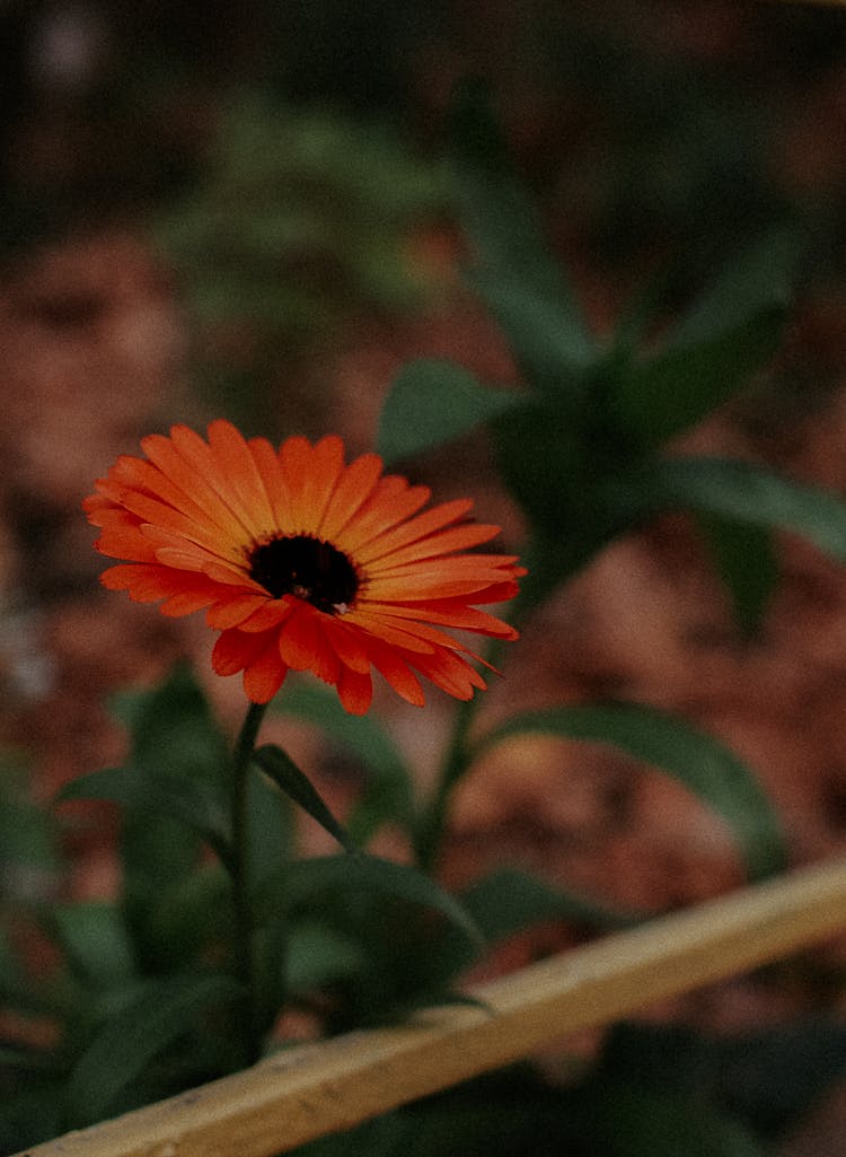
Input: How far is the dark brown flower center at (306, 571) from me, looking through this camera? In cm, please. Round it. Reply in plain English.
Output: The z-distance from the camera to the dark brown flower center at (306, 571) is 21 cm.
